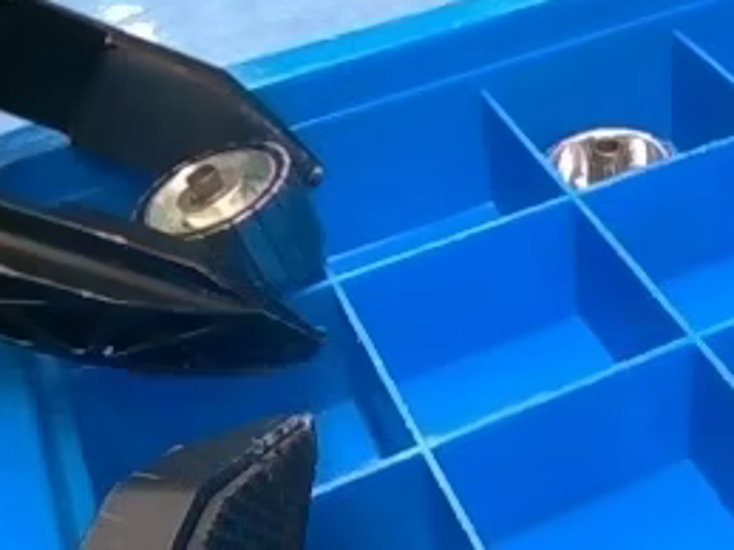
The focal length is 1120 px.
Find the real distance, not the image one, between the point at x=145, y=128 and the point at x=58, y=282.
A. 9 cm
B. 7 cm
B
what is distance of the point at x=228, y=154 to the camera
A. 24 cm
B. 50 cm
A
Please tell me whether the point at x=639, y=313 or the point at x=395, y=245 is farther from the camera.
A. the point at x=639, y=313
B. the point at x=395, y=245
B
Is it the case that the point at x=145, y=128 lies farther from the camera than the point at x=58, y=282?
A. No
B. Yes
B
